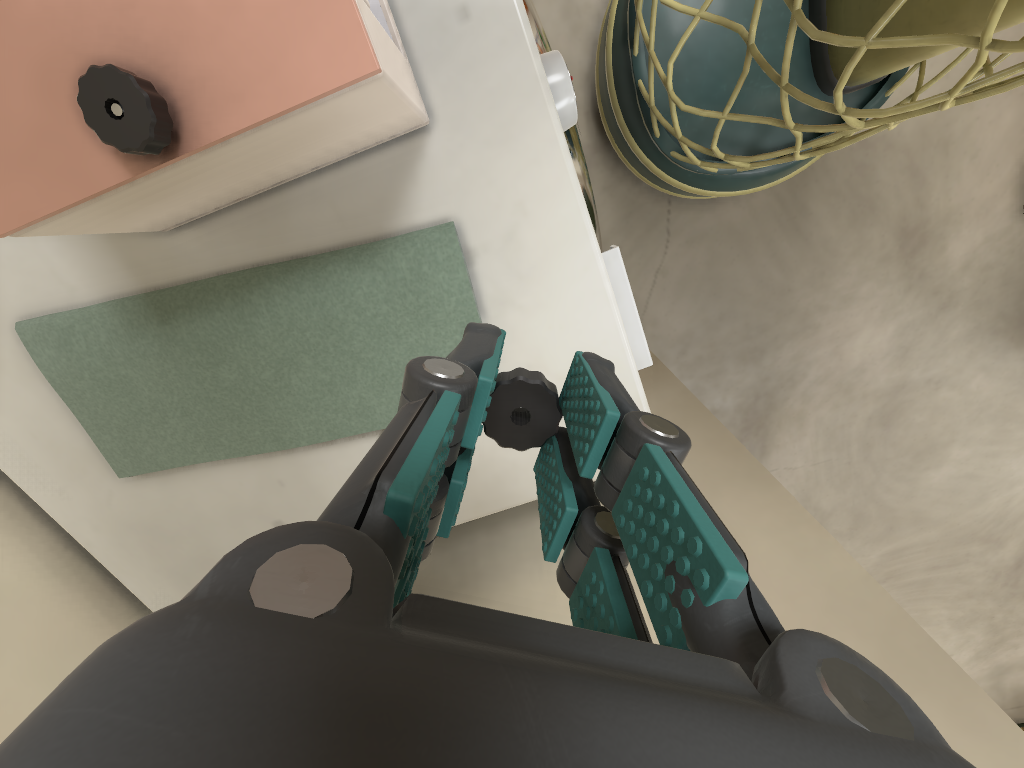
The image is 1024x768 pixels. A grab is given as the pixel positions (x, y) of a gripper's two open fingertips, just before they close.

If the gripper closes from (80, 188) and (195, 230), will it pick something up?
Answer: No

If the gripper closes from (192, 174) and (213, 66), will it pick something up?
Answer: No

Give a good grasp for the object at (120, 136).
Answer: [[132, 38], [147, 185]]

